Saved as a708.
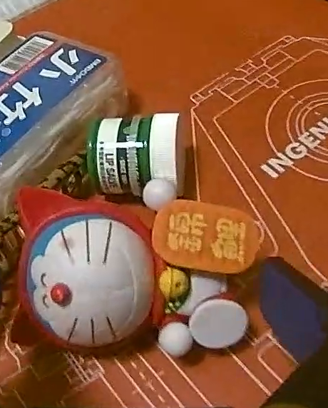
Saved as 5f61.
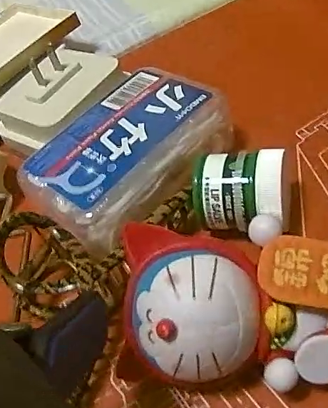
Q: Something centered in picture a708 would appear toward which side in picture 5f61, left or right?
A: Right
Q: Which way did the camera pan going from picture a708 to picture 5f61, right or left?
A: Left
